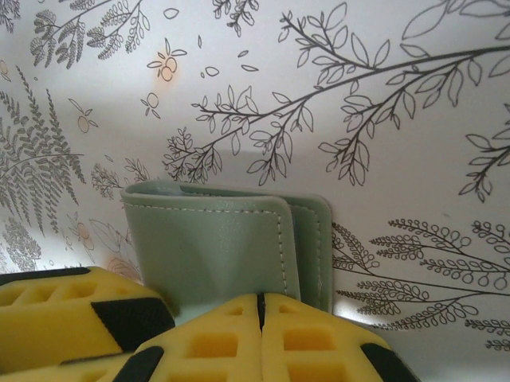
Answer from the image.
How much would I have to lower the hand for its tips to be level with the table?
0.017 m
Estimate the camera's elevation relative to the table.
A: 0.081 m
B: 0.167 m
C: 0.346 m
A: 0.081 m
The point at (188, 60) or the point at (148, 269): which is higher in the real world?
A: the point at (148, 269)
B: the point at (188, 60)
A: the point at (148, 269)
